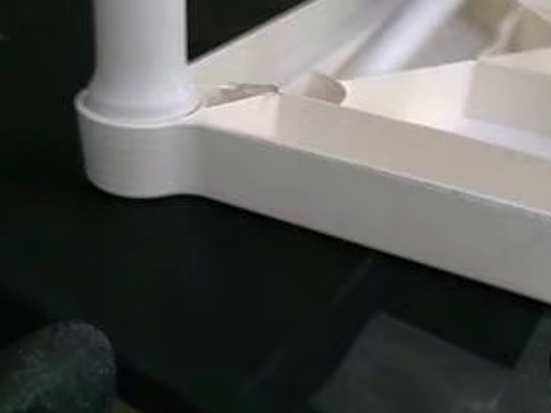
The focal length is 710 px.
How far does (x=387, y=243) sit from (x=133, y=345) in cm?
11.6

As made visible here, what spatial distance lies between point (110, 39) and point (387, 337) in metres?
0.174

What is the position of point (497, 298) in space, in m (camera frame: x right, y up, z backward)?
(0.091, -0.038, -0.290)

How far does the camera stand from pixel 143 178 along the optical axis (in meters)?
0.333

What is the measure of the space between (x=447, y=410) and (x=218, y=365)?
83mm

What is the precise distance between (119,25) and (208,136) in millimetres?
61

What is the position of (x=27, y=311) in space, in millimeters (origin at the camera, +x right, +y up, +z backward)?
(-100, -42, -283)

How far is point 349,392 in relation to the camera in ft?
0.826

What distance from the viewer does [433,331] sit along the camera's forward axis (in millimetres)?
275

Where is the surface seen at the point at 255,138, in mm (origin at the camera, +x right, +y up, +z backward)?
(-9, 29, -312)

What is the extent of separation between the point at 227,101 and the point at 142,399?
15.1cm

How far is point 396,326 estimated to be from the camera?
277 mm

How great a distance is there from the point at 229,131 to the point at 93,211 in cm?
7.5

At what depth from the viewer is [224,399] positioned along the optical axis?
24.6cm

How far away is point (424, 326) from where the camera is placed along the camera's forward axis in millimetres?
277

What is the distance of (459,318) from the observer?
0.281 metres

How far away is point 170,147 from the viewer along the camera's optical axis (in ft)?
1.070

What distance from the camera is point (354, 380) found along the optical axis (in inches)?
10.08
